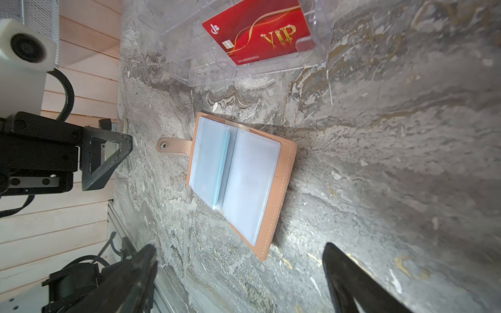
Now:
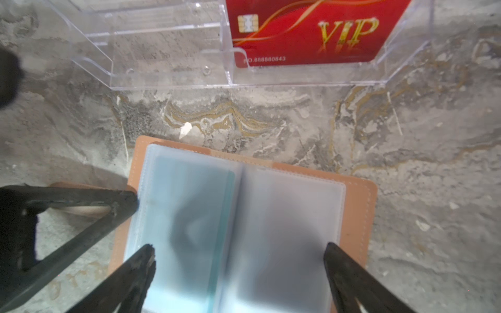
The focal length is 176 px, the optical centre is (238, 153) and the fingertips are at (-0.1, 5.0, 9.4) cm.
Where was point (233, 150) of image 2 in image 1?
[234, 118]
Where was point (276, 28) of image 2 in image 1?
[241, 43]
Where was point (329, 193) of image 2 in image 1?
[271, 148]
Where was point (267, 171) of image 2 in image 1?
[244, 132]
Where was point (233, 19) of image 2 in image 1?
[220, 44]
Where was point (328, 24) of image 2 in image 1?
[266, 34]
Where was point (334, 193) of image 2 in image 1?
[274, 148]
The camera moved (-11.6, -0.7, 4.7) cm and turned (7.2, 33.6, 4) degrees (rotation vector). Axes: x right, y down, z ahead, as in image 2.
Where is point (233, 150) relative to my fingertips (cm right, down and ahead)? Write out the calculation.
In image 1: (234, 118)
Lens distortion: small
Corrected for the turn = (234, 118) rotated by (-7.2, -33.6, -4) degrees = (114, 141)
Parallax in x = 114 − 233 = -119 px
Pixels from centre = 114 − 238 = -124 px
Depth = (focal length × move right − pixels from centre × move ahead) ÷ parallax = (176 × (-11.6) − (-124) × 4.7) ÷ (-119) = (-2041.6 − (-582.8)) ÷ (-119) = -1458.8 ÷ (-119) = 12.3 cm
Right of the camera = (x − centre x) × depth ÷ focal length = (233 − 238) × 12.3 ÷ 176 = -0.3 cm
Down from the camera = (y − centre y) × depth ÷ focal length = (150 − 153) × 12.3 ÷ 176 = -0.2 cm
From the fingertips = (right, down, depth) − fingertips = (-0.3, -0.2, 12.3) − (-0.1, 5.0, 9.4) = (-0.2, -5.2, 2.9) cm
Between the fingers? no
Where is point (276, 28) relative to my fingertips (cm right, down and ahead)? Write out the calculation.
In image 1: (241, 43)
Lens distortion: small
Corrected for the turn = (241, 43) rotated by (-7.2, -33.6, -4) degrees = (121, 59)
Parallax in x = 121 − 276 = -155 px
Pixels from centre = 121 − 238 = -117 px
Depth = (focal length × move right − pixels from centre × move ahead) ÷ parallax = (176 × (-11.6) − (-117) × 4.7) ÷ (-155) = (-2041.6 − (-549.9)) ÷ (-155) = -1491.7 ÷ (-155) = 9.6 cm
Right of the camera ≈ 2.1 cm
Down from the camera ≈ -6.5 cm
From the fingertips = (right, down, depth) − fingertips = (2.1, -6.5, 9.6) − (-0.1, 5.0, 9.4) = (2.2, -11.5, 0.2) cm
Between the fingers? no
